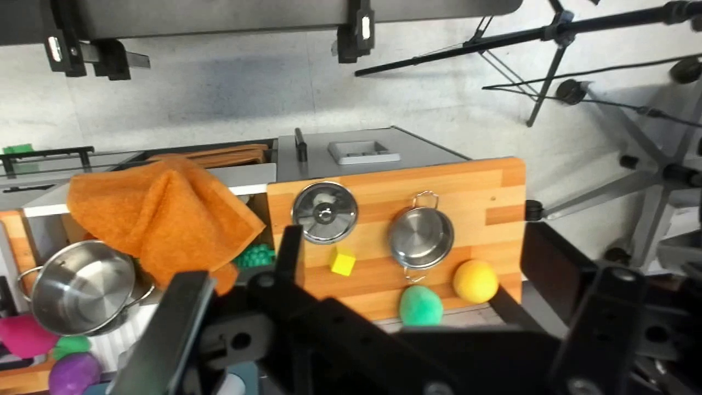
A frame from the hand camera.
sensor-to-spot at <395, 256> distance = 23.2 in
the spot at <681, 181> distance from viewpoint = 42.0 in
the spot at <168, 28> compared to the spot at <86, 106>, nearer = the spot at <168, 28>
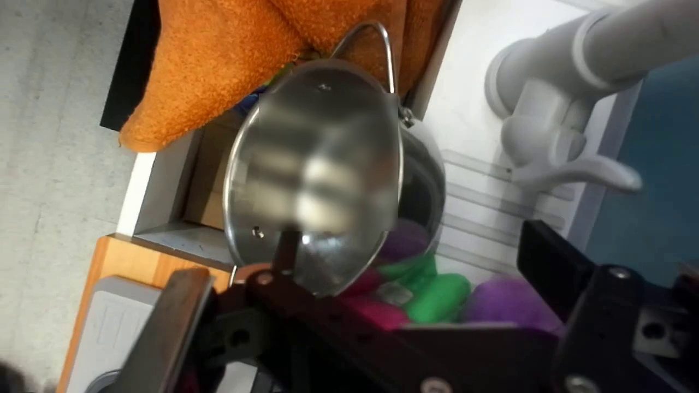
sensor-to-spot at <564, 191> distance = 9.3 in
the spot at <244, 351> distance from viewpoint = 4.1 in
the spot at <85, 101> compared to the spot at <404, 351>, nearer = the spot at <404, 351>
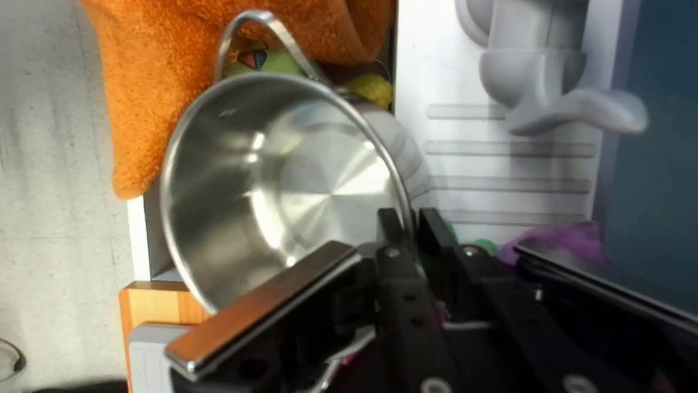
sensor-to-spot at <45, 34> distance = 30.4 in
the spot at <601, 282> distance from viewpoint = 4.1 in
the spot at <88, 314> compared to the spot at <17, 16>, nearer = the spot at <17, 16>
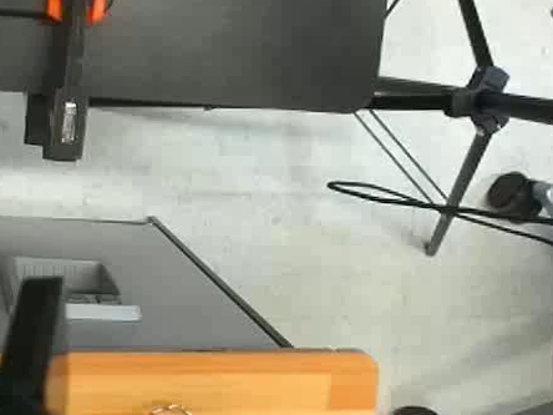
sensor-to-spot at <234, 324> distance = 29.3 in
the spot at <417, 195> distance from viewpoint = 50.0 in
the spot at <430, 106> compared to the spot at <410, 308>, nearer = the spot at <430, 106>
